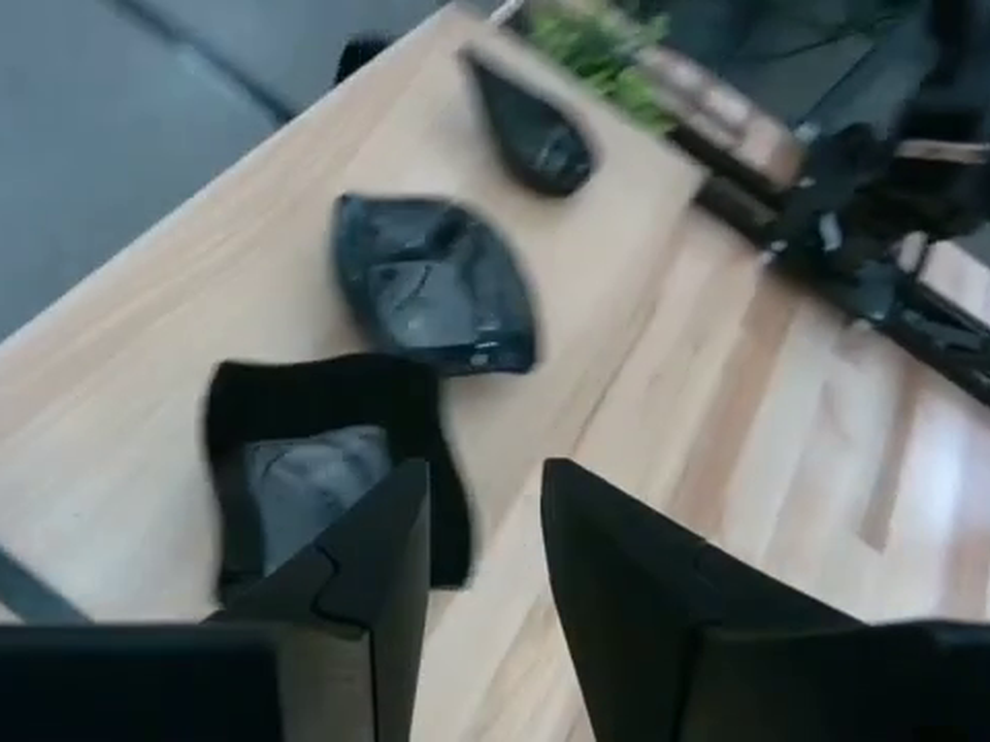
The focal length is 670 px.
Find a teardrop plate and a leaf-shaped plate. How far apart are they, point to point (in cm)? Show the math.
Teardrop plate: pixel (529, 135), depth: about 35.1 cm
Leaf-shaped plate: pixel (436, 283), depth: about 28.9 cm
Gap across the image: about 10.0 cm
Depth gap = 35.1 - 28.9 = 6.2 cm
Straight-line distance = sqrt(gap across the image^2 + depth gap^2) = sqrt(10.0^2 + 6.2^2) = 11.8 cm
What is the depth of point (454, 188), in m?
0.344
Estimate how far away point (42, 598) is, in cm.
19.4
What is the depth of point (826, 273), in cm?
59.4
